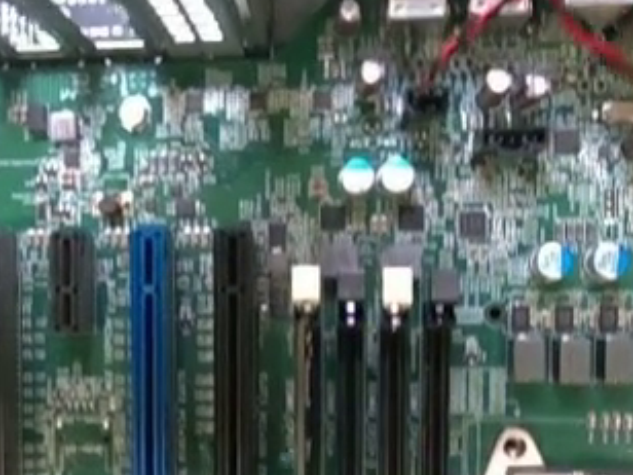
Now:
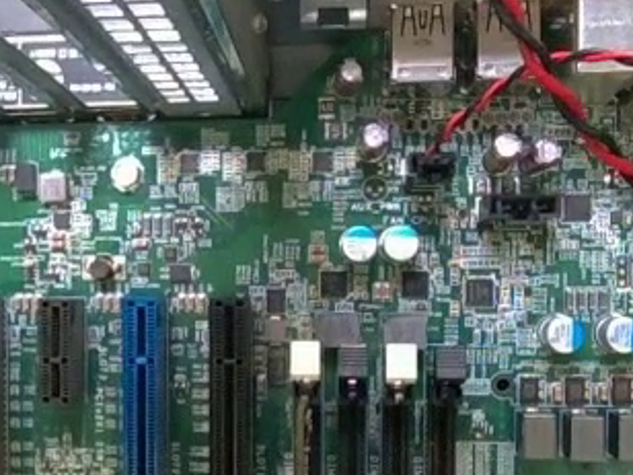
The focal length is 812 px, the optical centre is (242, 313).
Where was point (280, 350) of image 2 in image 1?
[282, 282]
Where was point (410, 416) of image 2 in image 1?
[406, 343]
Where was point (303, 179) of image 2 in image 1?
[303, 117]
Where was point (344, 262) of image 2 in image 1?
[343, 196]
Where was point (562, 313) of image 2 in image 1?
[551, 242]
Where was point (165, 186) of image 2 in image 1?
[171, 125]
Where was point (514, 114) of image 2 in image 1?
[506, 52]
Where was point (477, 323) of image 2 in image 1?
[471, 254]
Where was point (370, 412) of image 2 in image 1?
[368, 339]
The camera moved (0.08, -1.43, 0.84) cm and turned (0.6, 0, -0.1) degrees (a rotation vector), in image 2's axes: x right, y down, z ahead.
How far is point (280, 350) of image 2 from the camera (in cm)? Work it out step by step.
Match in image 1: (282, 282)
Lens distortion: small
Without the rotation = (282, 282) rotated by (-0.6, 0, 0.1) degrees = (282, 291)
Parallax in y = 291 - 350 = -59 px
Pixels from centre = 291 - 313 = -22 px
Depth = (focal length * move down - pixels from centre * move ahead) / parallax = (812 * (-1.43) - (-22) * 0.84) / (-59) = (-1161.16 - (-18.48)) / (-59) = -1142.68 / (-59) = 19.4 cm
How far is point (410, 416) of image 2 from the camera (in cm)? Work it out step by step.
Match in image 1: (406, 343)
Lens distortion: small
Without the rotation = (406, 343) rotated by (-0.6, 0, 0.1) degrees = (406, 352)
Parallax in y = 352 - 416 = -64 px
Pixels from centre = 352 - 313 = 39 px
Depth = (focal length * move down - pixels from centre * move ahead) / parallax = (812 * (-1.43) - 39 * 0.84) / (-64) = (-1161.16 - 32.76) / (-64) = -1193.92 / (-64) = 18.7 cm
